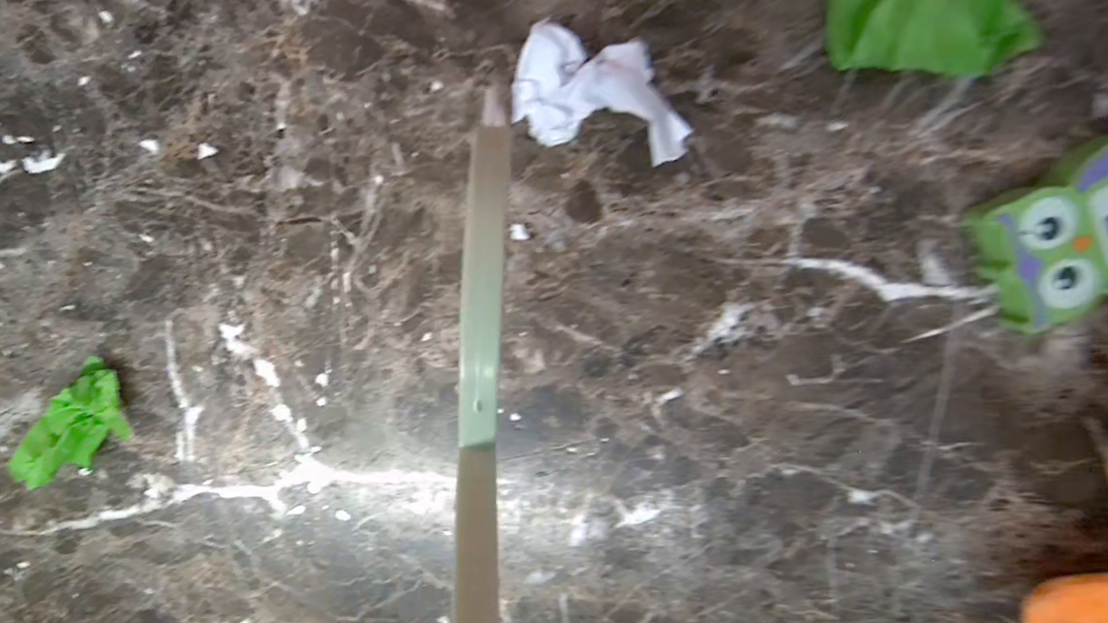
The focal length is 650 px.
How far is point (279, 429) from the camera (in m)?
0.326
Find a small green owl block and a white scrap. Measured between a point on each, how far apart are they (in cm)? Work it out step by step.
Small green owl block: at (1083, 236), depth ≈ 23.7 cm
White scrap: at (566, 83), depth ≈ 25.2 cm
Offset in the image plane ≈ 19.5 cm
Depth offset = 25.2 - 23.7 = 1.5 cm
Distance = sqrt(offset in the image plane^2 + depth offset^2) = sqrt(19.5^2 + 1.5^2) = 19.6 cm
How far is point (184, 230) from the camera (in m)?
0.312
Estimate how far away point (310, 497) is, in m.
0.332
